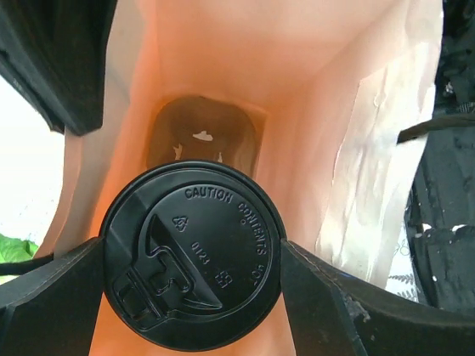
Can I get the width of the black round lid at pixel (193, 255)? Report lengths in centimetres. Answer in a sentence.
The span of the black round lid at pixel (193, 255) from edge to edge is 7.6 centimetres.

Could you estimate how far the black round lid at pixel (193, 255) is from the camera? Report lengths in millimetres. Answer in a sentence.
The z-distance from the camera to the black round lid at pixel (193, 255) is 144 millimetres.

